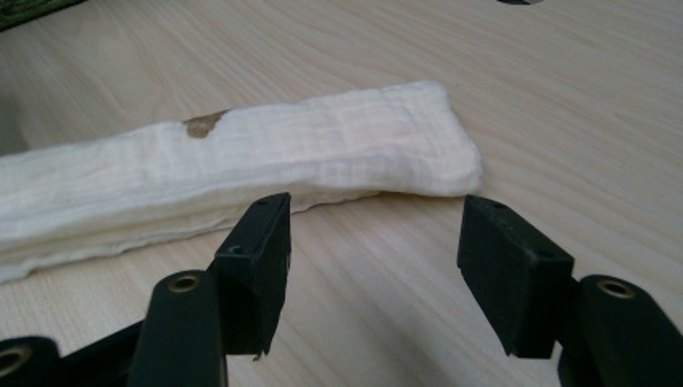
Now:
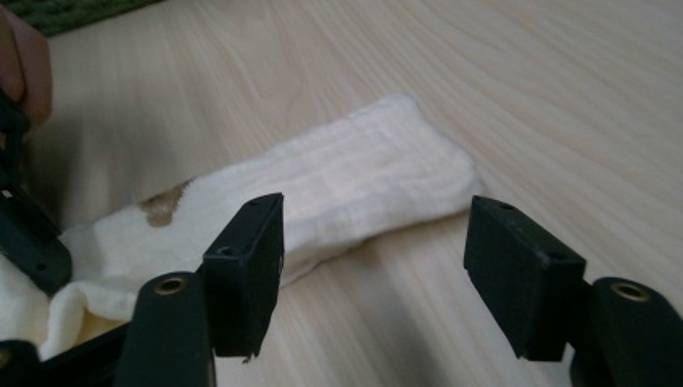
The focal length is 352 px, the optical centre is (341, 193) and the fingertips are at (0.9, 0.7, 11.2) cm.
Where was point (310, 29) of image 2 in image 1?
[167, 42]
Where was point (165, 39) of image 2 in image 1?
[7, 67]
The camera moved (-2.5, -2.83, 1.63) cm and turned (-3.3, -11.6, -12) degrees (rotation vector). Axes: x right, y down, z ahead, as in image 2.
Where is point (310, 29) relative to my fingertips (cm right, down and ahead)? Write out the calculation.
Match in image 1: (167, 42)
Lens distortion: small
Without the rotation = (167, 42) rotated by (3.3, 11.6, 12) degrees = (279, 4)
Disparity in x = 279 - 310 = -31 px
Pixels from centre = 279 - 341 = -62 px
Depth = (focal length * move right - pixels from centre * move ahead) / disparity = (352 * (-2.5) - (-62) * 1.63) / (-31) = (-880 - (-101.06)) / (-31) = -778.94 / (-31) = 25.1 cm
Right of the camera = (x - centre x) * depth / focal length = (310 - 341) * 25.1 / 352 = -2.2 cm
Down from the camera = (y - centre y) * depth / focal length = (29 - 193) * 25.1 / 352 = -11.7 cm
Offset = (right, down, depth) - fingertips = (-2.2, -11.7, 25.1) - (0.9, 0.7, 11.2) = (-3.1, -12.4, 13.9) cm
If I closed now, would that point be between the fingertips? no
